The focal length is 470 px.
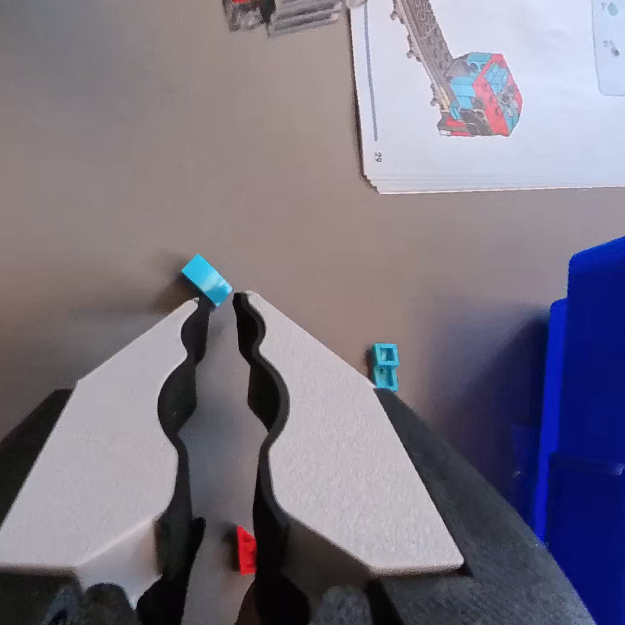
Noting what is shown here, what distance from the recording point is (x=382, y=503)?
0.075 m

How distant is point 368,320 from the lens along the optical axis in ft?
0.564

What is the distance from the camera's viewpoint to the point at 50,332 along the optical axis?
5.26 inches

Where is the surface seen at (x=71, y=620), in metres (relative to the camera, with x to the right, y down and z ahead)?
(-0.032, 0.041, 0.054)

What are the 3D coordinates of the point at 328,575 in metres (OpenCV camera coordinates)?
(0.002, 0.038, 0.066)

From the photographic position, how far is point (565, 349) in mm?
161

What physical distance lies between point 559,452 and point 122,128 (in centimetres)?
17.1

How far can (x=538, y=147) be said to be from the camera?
206mm

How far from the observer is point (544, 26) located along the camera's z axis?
0.703 feet

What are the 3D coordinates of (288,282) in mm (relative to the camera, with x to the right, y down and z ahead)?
(-10, -9, 164)

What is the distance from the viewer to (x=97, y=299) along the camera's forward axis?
0.460 ft

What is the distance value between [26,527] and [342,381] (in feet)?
0.214

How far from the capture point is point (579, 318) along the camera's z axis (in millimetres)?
158

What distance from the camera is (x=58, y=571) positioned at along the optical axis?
0.181 feet

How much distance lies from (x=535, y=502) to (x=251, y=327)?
0.123 m
